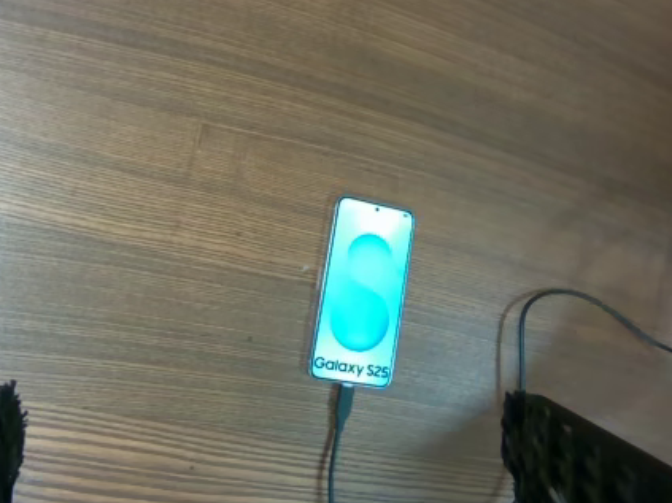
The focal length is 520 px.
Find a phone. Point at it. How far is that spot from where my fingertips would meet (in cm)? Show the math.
Where the fingertips would meet: at (267, 418), depth ≈ 9.5 cm
Phone: at (364, 273), depth ≈ 41.7 cm
Ahead = object depth − fingertip depth = 41.7 − 9.5 = 32.2 cm
Right of the fingertips ≈ 7.5 cm
Down from the fingertips ≈ -0.3 cm
Straight-line distance = √(ahead² + right² + down²) = √(32.2² + 7.5² + (-0.3)²) = 33.1 cm
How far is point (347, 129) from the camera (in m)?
0.430
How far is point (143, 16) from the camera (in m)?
0.390
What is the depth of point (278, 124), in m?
0.414
